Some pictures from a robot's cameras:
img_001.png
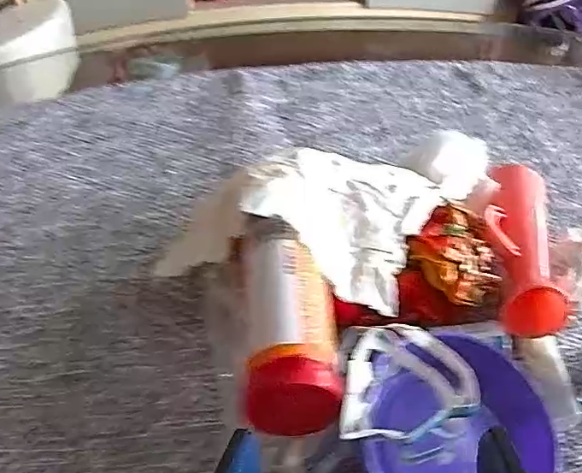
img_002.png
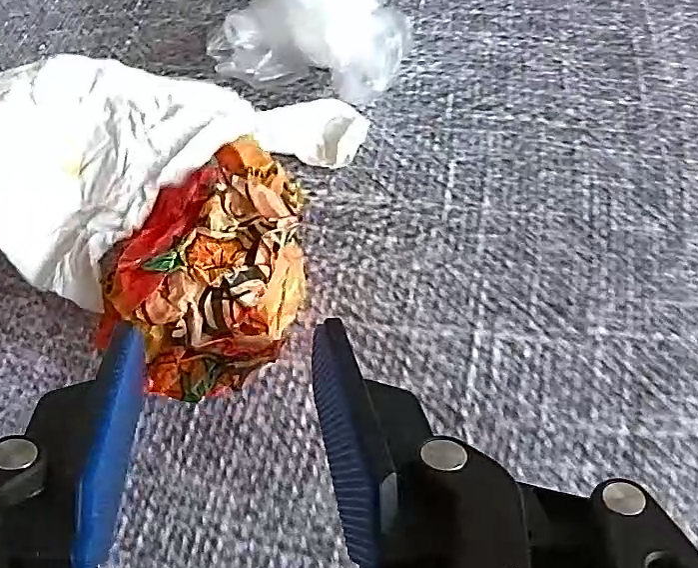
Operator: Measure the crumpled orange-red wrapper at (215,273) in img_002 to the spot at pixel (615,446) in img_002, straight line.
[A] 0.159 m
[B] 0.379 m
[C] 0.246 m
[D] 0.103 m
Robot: D
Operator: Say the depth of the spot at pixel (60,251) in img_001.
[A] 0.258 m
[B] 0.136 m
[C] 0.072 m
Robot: A
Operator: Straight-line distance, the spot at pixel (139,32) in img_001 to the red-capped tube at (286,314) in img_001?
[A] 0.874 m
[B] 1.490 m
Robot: B
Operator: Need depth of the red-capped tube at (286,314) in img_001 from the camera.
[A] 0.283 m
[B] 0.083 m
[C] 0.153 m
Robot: C
